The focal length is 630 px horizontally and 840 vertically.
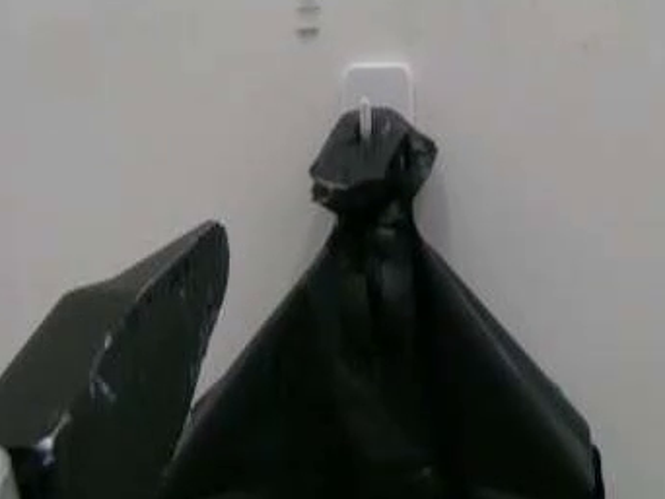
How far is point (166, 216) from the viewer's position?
47.8 cm

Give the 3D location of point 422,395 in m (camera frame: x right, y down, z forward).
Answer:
(0.055, 0.066, 0.379)

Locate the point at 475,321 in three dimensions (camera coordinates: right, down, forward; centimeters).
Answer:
(8.5, 3.2, 36.9)

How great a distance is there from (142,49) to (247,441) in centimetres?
23.3

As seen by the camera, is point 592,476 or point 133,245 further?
point 133,245

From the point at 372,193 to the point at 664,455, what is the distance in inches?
8.86

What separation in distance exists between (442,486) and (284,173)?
194 millimetres

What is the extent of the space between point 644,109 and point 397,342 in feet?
0.649

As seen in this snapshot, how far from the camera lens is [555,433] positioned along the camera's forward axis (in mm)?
335

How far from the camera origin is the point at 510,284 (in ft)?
1.343

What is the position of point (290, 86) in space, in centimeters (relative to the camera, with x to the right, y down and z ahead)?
(-2.8, -8.7, 45.5)

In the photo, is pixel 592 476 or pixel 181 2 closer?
pixel 592 476

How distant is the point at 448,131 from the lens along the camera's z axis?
1.390 feet

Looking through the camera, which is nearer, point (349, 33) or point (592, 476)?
point (592, 476)

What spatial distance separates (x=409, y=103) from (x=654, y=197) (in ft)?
0.555

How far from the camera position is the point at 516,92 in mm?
412

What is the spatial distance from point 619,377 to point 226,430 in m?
0.251

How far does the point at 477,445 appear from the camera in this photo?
0.359 metres

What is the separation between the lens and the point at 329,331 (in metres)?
0.405

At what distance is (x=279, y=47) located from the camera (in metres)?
0.458

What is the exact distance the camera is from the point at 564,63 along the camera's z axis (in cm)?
40.3
